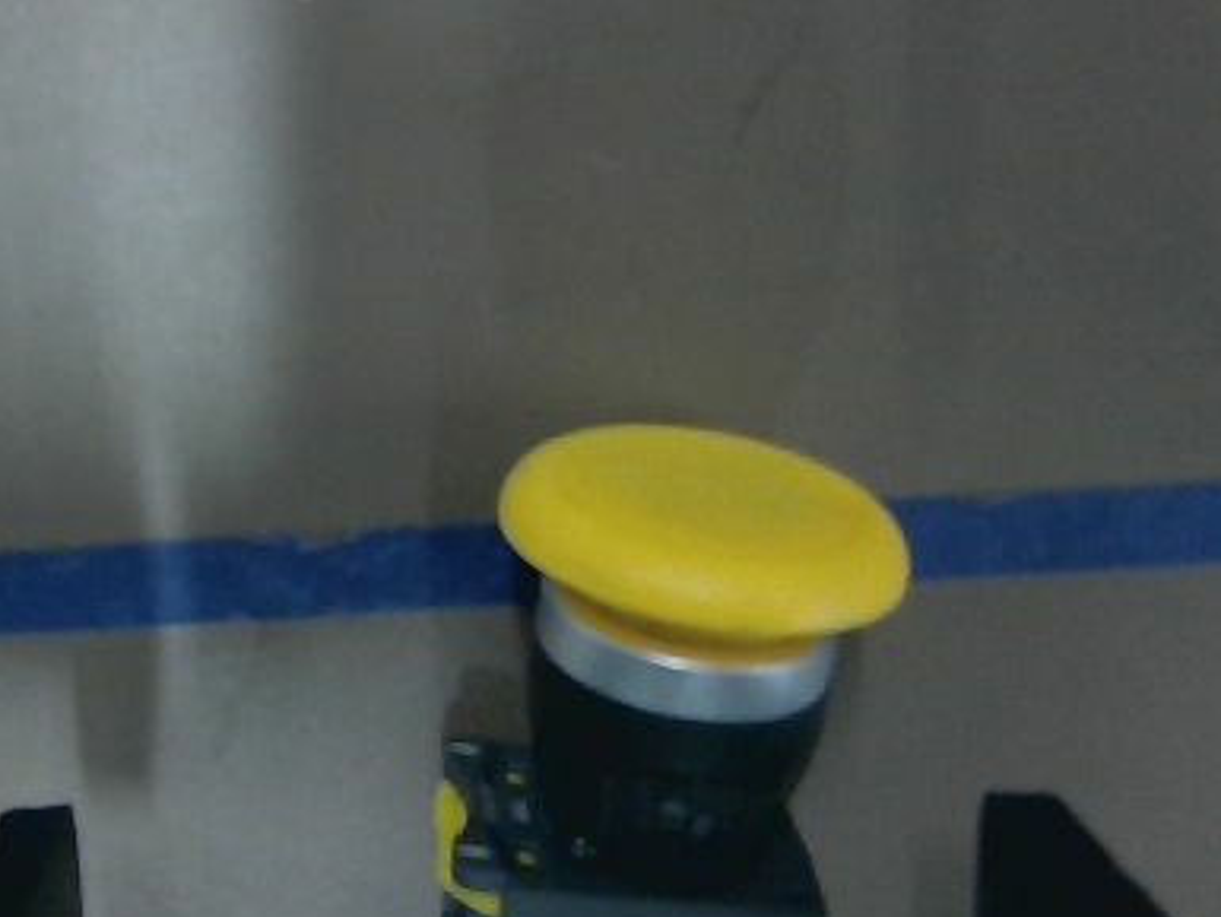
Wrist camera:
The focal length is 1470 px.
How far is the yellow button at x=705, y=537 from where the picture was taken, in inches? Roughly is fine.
That's 5 in.
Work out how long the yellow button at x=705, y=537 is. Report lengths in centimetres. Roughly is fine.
close to 4 cm
